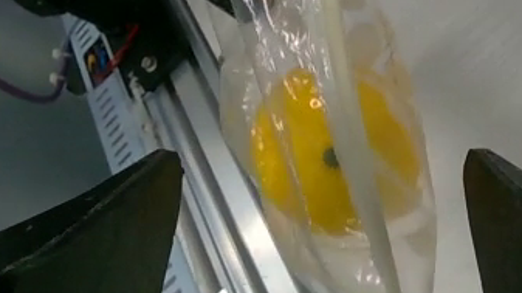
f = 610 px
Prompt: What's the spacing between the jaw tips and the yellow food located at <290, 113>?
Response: 2.3 centimeters.

